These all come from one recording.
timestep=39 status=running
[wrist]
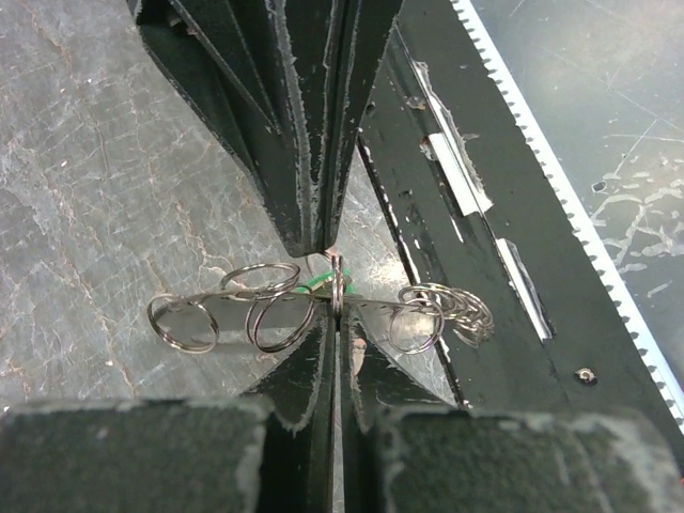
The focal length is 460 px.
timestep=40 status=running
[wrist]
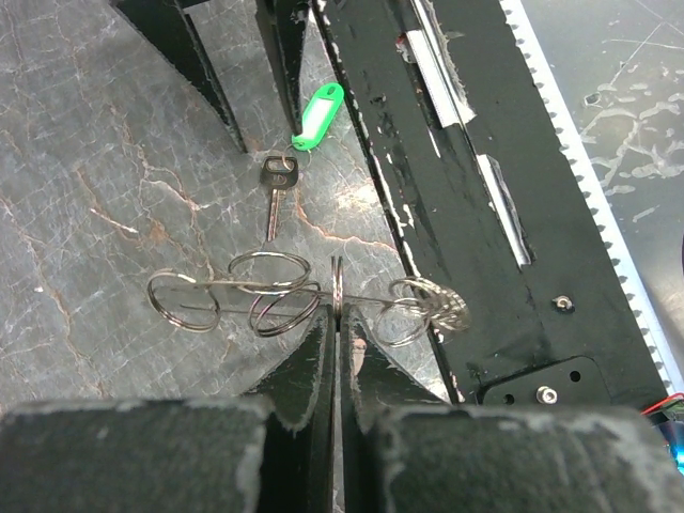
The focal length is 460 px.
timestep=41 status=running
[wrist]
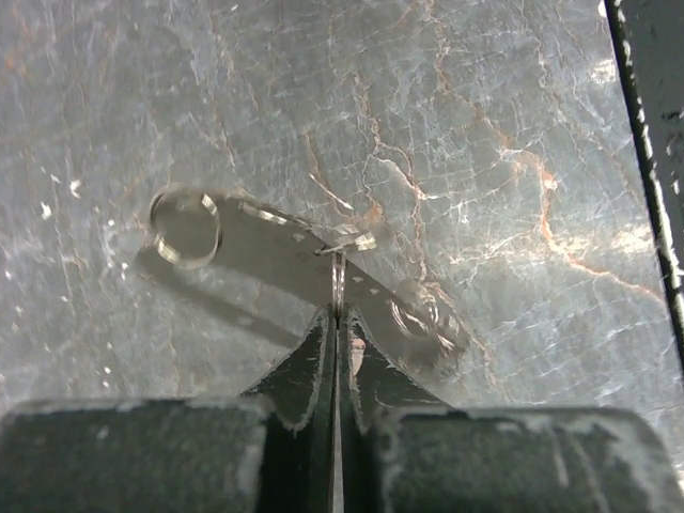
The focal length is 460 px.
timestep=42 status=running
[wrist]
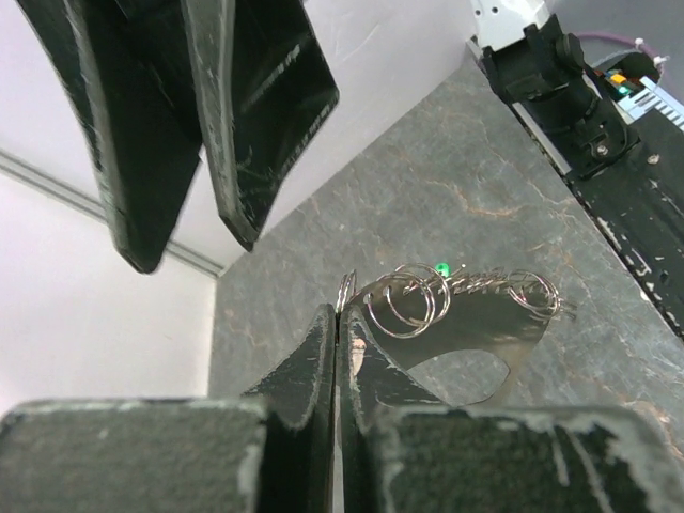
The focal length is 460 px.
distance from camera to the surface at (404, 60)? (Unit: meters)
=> 0.789
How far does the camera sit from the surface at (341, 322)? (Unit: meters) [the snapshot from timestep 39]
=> 0.132
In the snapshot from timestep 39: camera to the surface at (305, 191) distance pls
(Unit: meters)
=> 0.120
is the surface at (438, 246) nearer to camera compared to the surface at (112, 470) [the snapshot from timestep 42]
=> No.
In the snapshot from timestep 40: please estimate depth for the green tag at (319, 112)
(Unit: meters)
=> 0.285
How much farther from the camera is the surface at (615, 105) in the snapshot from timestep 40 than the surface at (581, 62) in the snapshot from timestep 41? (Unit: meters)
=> 0.041
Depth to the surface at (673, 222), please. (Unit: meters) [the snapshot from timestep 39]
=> 0.308
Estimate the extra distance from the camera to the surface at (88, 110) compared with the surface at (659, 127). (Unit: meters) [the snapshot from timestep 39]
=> 0.051
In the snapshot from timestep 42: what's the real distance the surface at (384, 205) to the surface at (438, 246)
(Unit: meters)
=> 0.157
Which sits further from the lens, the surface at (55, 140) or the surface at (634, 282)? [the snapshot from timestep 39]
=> surface at (55, 140)
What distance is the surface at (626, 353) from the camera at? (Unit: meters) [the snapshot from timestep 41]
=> 0.207
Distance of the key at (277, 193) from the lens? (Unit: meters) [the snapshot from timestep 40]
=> 0.282
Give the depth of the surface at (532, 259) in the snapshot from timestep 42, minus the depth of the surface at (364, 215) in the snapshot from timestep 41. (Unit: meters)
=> 0.266
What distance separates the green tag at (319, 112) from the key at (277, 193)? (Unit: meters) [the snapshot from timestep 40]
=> 0.057
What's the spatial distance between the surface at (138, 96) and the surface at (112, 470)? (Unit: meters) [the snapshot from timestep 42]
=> 0.148
